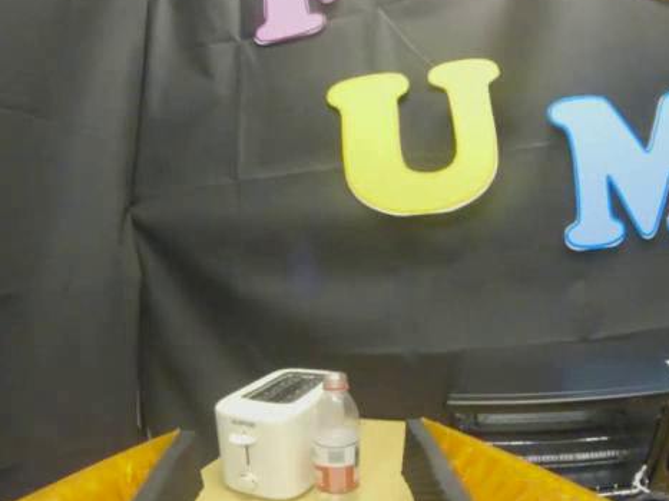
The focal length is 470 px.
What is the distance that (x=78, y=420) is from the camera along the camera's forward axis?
809 mm

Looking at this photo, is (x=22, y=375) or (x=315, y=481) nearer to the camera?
(x=315, y=481)

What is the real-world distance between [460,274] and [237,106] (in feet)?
2.178

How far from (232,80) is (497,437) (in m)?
1.023

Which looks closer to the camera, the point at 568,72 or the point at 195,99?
the point at 568,72

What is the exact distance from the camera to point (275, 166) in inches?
38.02

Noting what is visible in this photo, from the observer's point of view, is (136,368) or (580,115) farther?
(136,368)

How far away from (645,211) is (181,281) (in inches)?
39.44

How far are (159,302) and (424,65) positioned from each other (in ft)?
2.799

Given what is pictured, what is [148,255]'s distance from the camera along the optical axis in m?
1.020

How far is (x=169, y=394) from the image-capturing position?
1043mm

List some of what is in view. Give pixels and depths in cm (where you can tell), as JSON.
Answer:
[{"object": "electric oven", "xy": [588, 420]}, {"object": "toaster", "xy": [268, 431], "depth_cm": 57.4}]

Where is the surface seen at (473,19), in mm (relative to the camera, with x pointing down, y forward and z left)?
(-558, 843, -315)

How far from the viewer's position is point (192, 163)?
1022 millimetres

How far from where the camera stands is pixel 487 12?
83.2cm

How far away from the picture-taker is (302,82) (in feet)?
3.191

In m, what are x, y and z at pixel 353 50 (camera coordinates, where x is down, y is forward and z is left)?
(-0.508, 0.941, -0.051)

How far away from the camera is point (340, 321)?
91.1cm
